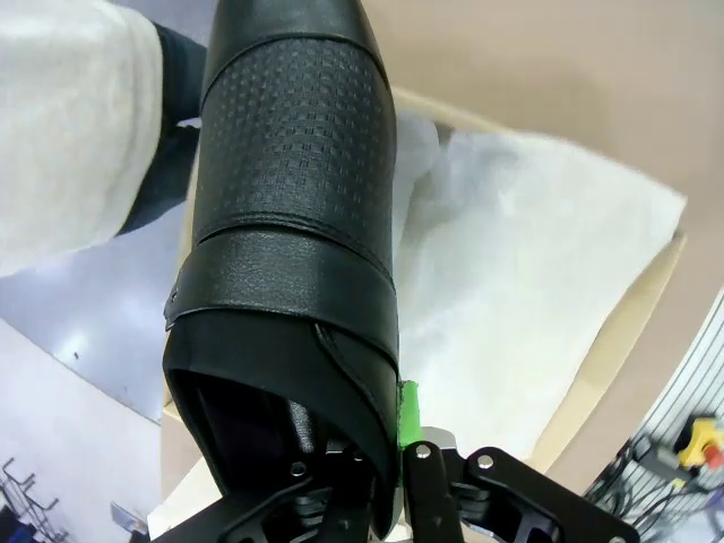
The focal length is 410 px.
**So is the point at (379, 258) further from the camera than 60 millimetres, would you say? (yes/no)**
yes

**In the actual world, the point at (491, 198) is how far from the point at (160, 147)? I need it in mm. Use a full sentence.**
Going straight from the point at (491, 198) to the point at (160, 147) covers 483 millimetres.

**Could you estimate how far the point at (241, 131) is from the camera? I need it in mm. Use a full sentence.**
From the lens, the point at (241, 131) is about 110 millimetres away.

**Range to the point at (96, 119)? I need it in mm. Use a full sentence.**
The camera's distance to the point at (96, 119) comes out to 357 millimetres.

